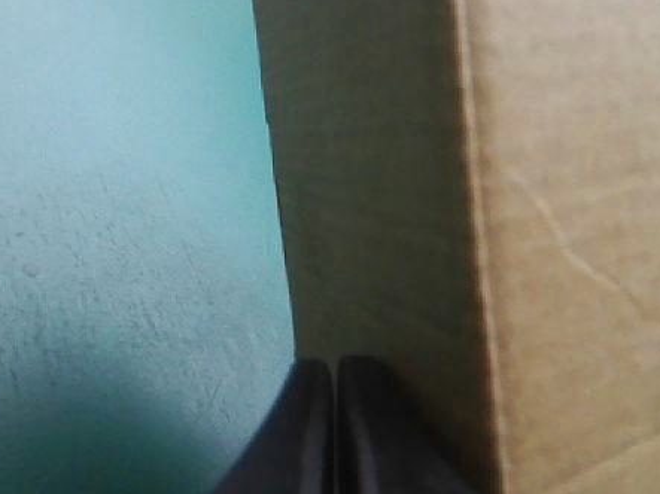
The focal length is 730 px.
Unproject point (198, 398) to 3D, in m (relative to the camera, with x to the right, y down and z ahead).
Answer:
(-0.081, 0.094, 0.461)

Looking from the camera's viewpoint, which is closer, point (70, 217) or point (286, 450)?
point (286, 450)

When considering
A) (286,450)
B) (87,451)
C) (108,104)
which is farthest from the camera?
(108,104)

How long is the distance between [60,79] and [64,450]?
0.272 m

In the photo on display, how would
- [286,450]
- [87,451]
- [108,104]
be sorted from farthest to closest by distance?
[108,104]
[87,451]
[286,450]

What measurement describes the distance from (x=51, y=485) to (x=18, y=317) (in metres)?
0.093

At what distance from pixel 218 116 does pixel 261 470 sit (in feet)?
1.891

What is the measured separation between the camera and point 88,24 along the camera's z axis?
1.918ft

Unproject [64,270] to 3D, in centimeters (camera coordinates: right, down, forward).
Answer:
(-16.0, 1.4, 44.5)

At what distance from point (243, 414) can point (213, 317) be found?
0.230 feet

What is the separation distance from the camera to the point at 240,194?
23.58 inches

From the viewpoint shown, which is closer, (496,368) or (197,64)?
(496,368)

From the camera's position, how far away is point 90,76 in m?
0.552

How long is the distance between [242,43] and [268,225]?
22.9cm

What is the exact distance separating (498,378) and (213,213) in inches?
19.17

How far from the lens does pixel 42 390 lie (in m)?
0.395

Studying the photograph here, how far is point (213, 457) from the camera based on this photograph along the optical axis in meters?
0.445

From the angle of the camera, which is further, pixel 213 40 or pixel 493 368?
pixel 213 40

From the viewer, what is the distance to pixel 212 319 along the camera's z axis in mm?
505

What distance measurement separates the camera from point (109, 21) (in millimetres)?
604

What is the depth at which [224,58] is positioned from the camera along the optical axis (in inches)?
27.33

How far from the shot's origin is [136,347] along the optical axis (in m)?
0.449

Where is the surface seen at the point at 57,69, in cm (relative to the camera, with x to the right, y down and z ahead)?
(-19.8, -13.0, 53.2)
